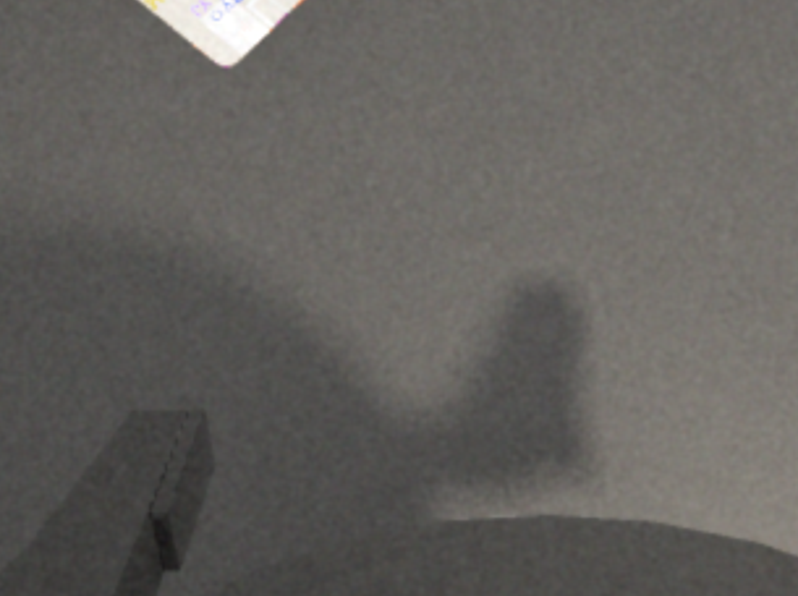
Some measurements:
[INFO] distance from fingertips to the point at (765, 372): 118 millimeters
